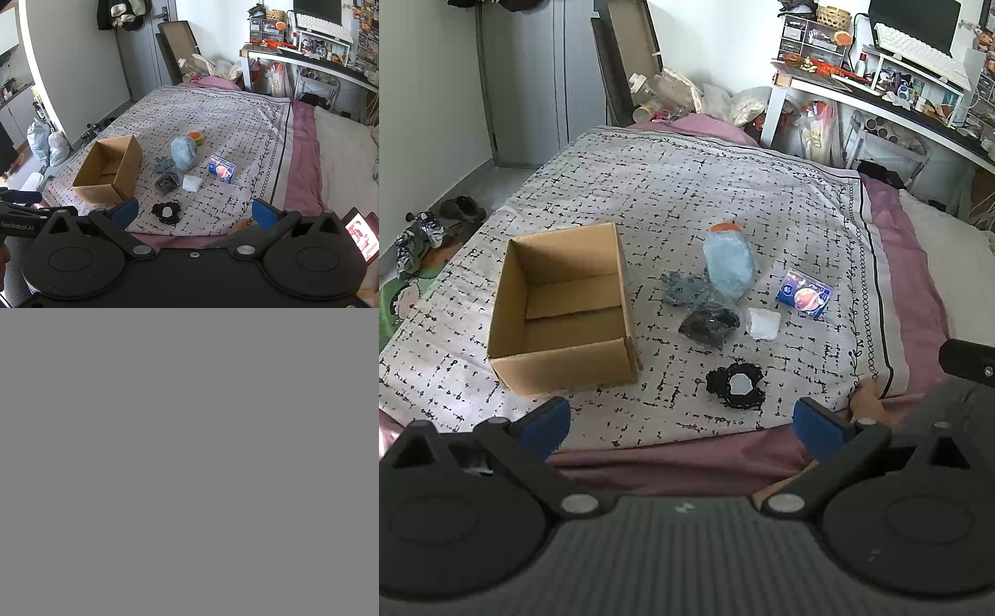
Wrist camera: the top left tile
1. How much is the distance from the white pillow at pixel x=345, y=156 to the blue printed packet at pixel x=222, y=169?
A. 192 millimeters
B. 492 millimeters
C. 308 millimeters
B
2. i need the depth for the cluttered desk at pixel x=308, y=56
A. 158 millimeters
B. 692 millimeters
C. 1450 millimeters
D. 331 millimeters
B
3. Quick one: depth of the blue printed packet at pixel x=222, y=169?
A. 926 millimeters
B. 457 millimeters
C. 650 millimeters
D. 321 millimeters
B
